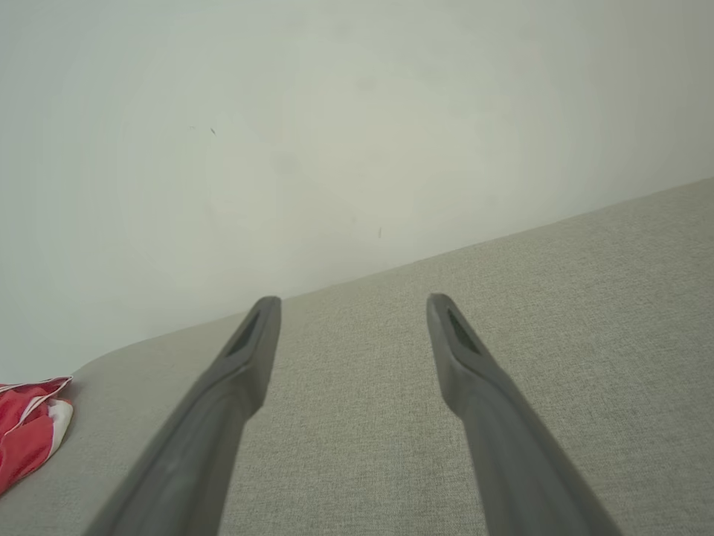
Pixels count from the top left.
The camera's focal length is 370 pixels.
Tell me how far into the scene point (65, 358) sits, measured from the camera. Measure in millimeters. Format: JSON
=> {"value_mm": 893}
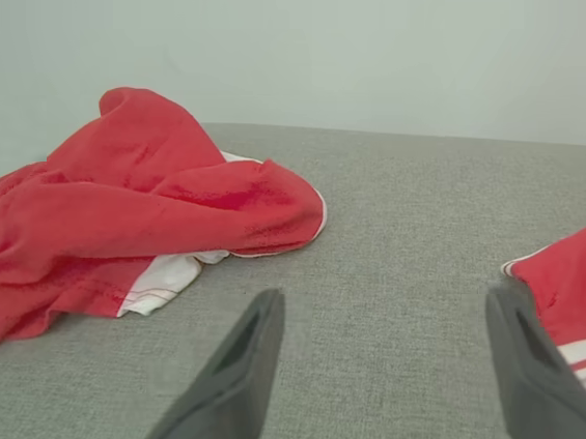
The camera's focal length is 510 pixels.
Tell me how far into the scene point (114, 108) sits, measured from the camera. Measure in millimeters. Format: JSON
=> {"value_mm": 391}
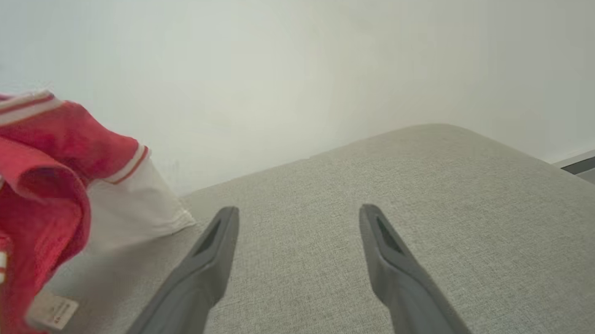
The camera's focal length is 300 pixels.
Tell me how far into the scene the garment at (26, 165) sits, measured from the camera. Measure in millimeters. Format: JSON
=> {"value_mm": 170}
